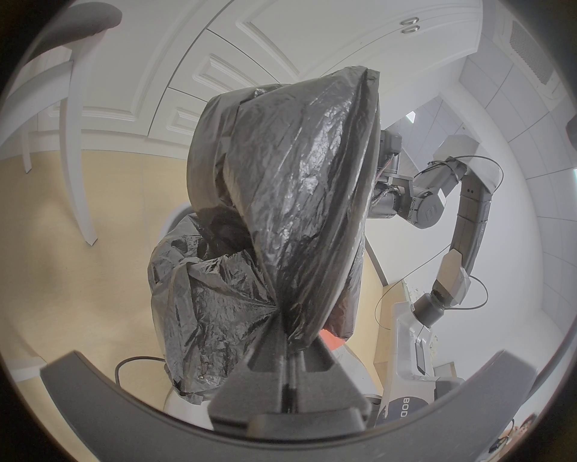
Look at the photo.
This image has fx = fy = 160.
### Is pixel 395,323 more remote from the camera than pixel 414,210? Write 1 for yes and 0 for no.
1

### Between pixel 383,356 and pixel 375,329, what's closest to the camera?
pixel 383,356

### Quick one: depth of pixel 377,245, in cm?
214.2

### I need to know which is nearer the camera, pixel 411,136 or pixel 366,323.
pixel 366,323

